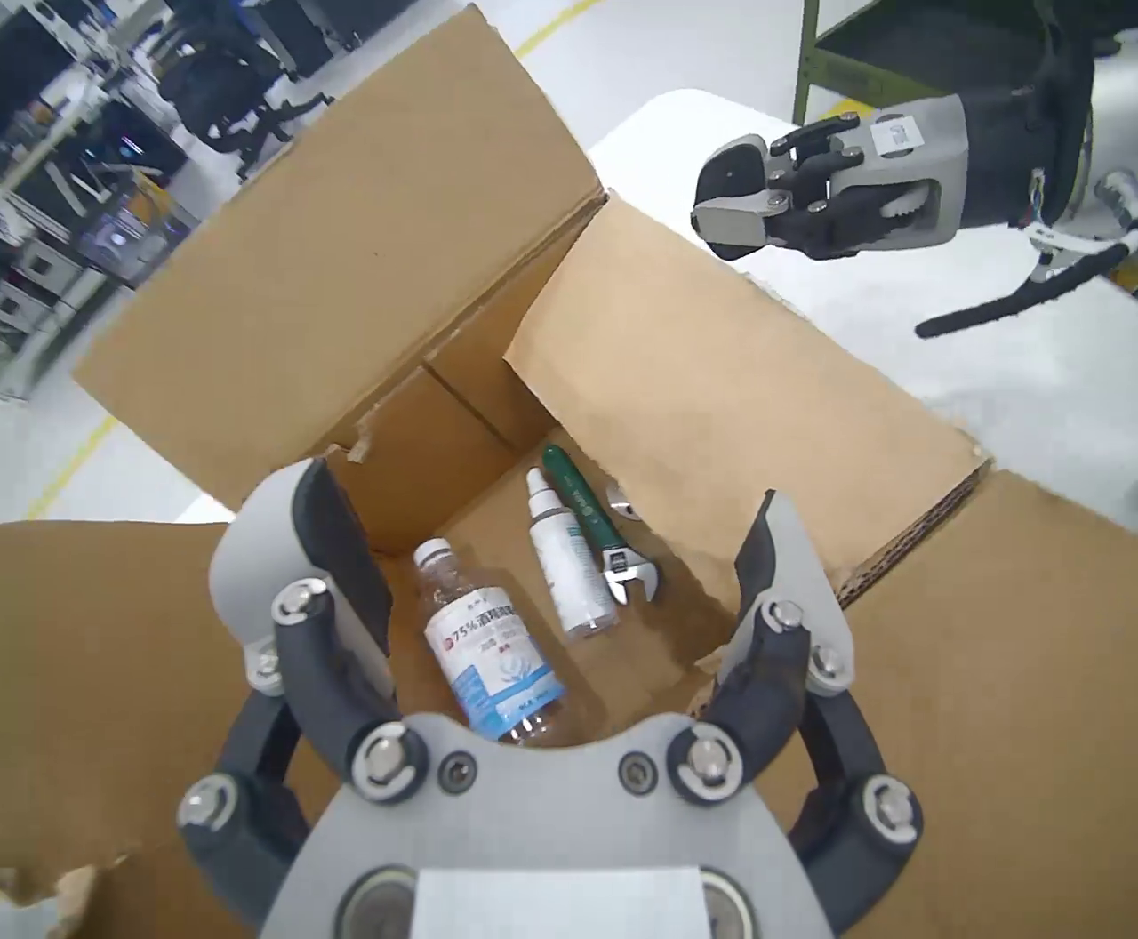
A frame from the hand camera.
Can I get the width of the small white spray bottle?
3.7 centimeters
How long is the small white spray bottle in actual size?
13.7 centimeters
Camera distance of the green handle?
34.3 centimeters
